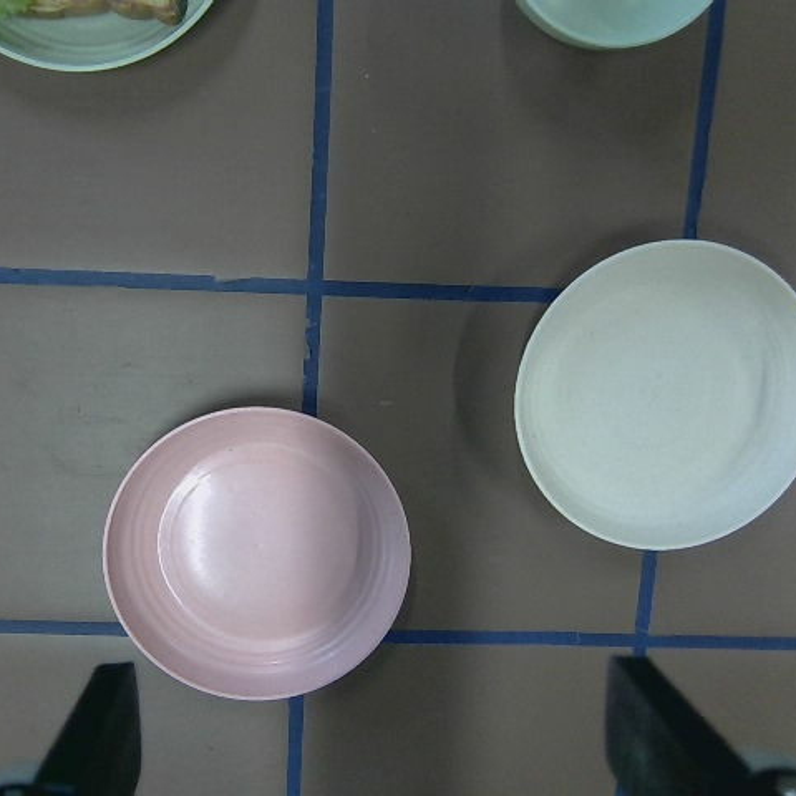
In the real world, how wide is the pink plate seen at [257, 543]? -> approximately 20.1 cm
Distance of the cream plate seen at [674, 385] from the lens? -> approximately 51.2 cm
